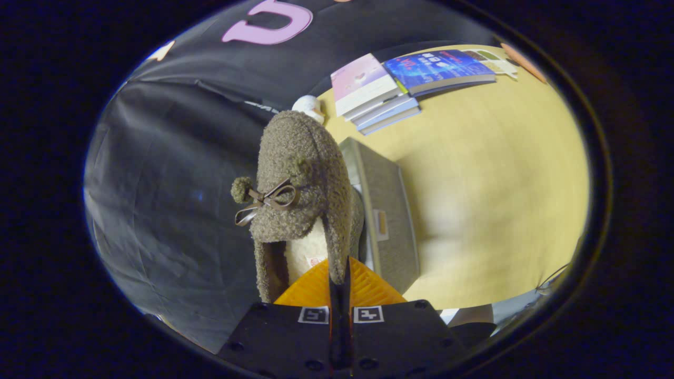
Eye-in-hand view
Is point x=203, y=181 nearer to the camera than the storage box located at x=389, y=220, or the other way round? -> the storage box located at x=389, y=220
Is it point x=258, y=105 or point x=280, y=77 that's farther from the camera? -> point x=258, y=105
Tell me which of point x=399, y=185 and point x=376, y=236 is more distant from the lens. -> point x=399, y=185
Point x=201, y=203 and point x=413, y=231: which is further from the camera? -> point x=201, y=203
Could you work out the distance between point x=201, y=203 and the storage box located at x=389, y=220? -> roughly 67.4 cm
